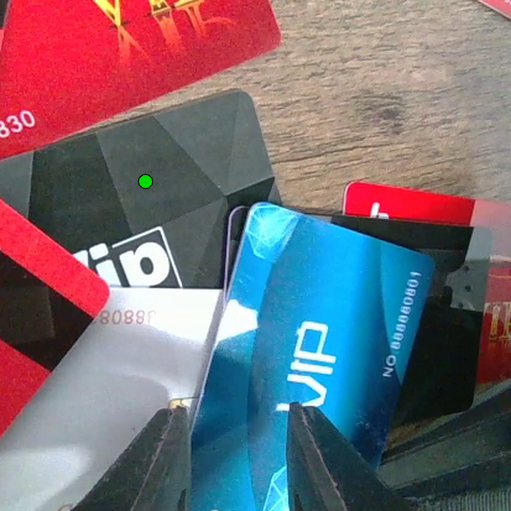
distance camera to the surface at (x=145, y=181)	9.0 centimetres
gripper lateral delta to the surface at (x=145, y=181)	left 1.7 centimetres
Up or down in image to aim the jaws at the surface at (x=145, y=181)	up
